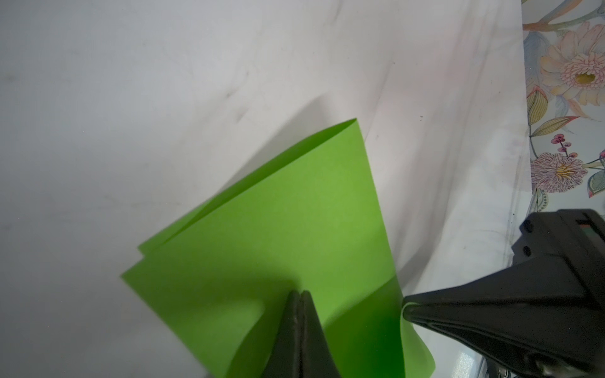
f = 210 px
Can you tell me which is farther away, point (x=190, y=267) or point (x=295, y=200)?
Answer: point (x=295, y=200)
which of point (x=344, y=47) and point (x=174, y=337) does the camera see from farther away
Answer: point (x=344, y=47)
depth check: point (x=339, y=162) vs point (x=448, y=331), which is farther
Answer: point (x=448, y=331)
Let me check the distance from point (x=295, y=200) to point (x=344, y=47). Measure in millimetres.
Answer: around 78 millimetres
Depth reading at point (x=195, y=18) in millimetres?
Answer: around 68 millimetres
